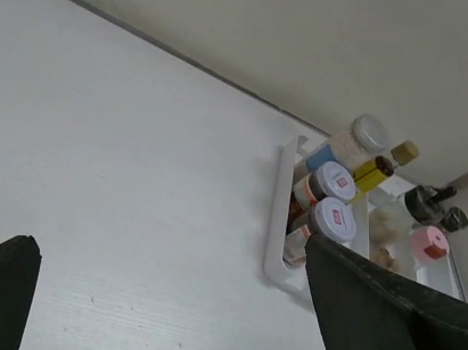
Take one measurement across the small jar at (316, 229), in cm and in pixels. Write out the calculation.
Real size ~ 9.4 cm
Opposite edges: (285, 246), (350, 212)
Size in pixels = sqrt((350 - 285)**2 + (246 - 212)**2) = 73 px
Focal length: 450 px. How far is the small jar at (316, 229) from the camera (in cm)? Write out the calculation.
Depth = focal length * real size / size in pixels = 450 * 9.4 / 73 = 57.9 cm
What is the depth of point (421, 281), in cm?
76.5
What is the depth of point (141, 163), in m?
0.57
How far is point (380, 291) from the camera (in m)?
0.09
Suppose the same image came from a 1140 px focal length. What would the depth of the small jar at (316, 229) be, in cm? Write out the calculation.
Depth = focal length * real size / size in pixels = 1140 * 9.4 / 73 = 146.8 cm
